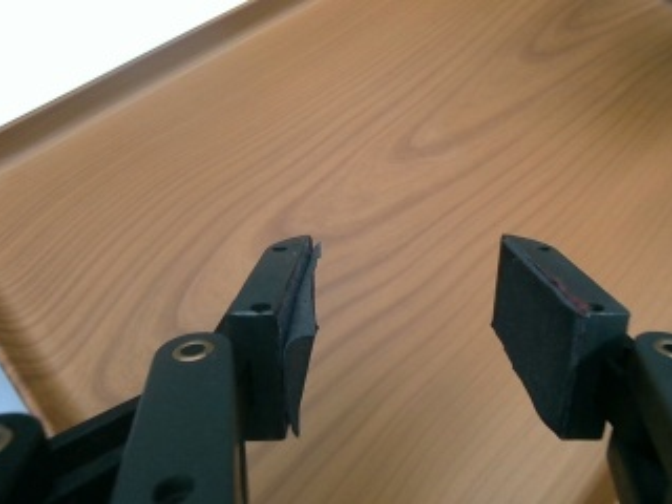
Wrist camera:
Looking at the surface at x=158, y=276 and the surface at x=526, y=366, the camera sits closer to the surface at x=526, y=366.
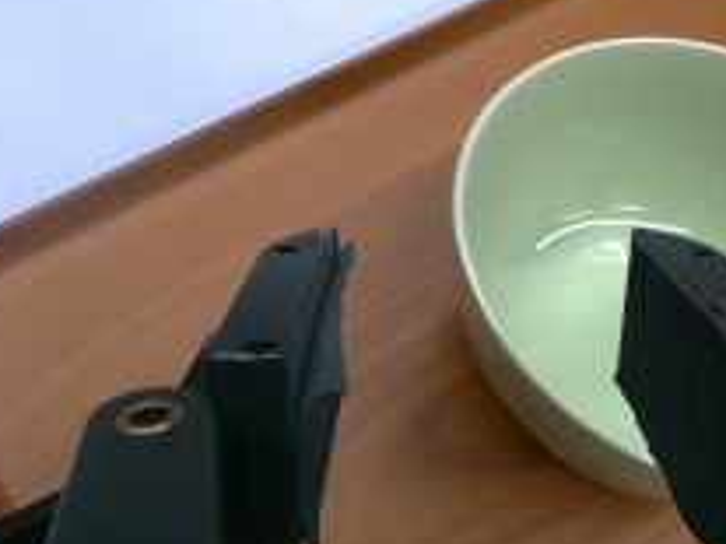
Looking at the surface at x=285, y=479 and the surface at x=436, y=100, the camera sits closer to the surface at x=285, y=479.
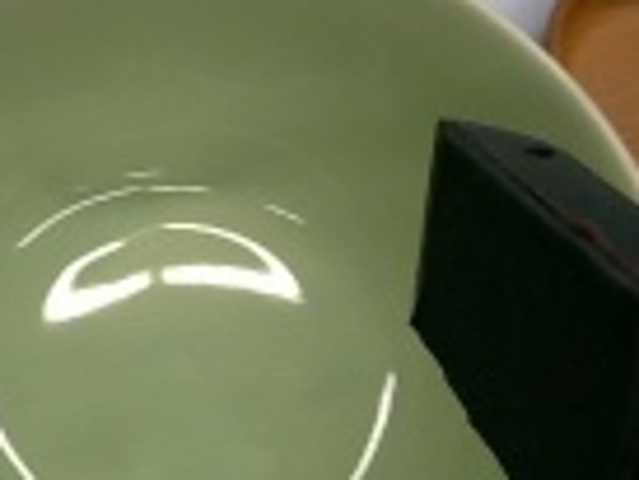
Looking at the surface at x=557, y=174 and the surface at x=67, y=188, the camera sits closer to the surface at x=557, y=174.
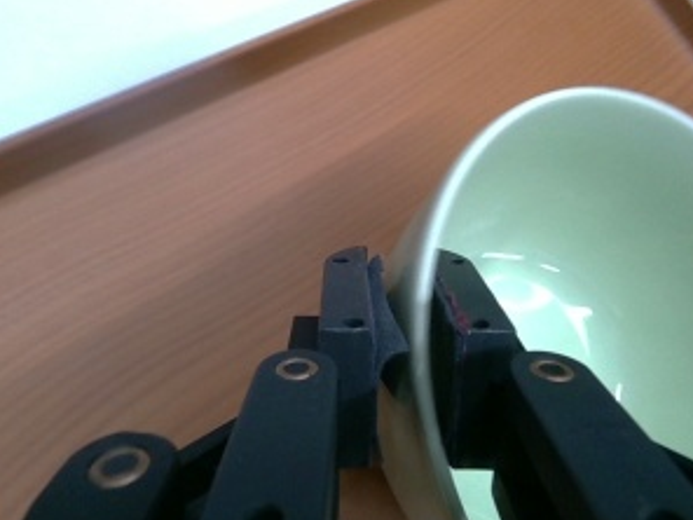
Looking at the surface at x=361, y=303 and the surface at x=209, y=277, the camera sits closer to the surface at x=361, y=303.
